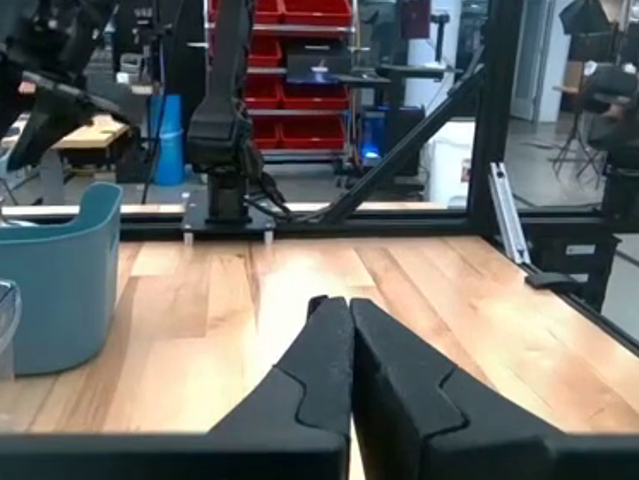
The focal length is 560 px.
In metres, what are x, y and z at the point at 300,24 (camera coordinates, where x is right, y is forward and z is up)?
(-0.154, 4.375, 1.711)

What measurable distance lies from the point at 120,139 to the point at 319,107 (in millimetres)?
2608

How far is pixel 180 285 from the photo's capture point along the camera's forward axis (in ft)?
2.00

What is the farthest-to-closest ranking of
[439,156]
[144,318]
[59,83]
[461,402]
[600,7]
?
[600,7] → [439,156] → [144,318] → [59,83] → [461,402]

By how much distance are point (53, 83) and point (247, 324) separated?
10.62 inches

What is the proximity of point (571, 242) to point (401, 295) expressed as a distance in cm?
36.7

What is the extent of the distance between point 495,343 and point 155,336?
311 mm

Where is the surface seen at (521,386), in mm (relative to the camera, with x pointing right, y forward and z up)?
(161, 449, -117)

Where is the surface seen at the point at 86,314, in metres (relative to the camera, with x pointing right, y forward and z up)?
(-0.185, 0.433, -0.059)

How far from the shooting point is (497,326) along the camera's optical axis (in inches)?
21.52

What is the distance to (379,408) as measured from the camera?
8.0 cm

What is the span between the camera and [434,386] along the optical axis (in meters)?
0.07

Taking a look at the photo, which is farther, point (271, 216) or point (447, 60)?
point (447, 60)

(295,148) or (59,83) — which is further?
(295,148)

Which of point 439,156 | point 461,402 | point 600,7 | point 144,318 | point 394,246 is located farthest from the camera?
point 600,7

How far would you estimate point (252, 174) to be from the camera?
74.0cm

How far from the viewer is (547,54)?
470.0 cm

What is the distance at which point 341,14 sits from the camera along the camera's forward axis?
14.547 feet

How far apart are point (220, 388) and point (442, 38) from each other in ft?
13.50

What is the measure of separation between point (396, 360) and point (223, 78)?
65.8 centimetres

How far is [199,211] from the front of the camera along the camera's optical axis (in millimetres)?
791

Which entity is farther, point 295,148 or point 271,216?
point 295,148

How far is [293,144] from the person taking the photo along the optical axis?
4612 millimetres
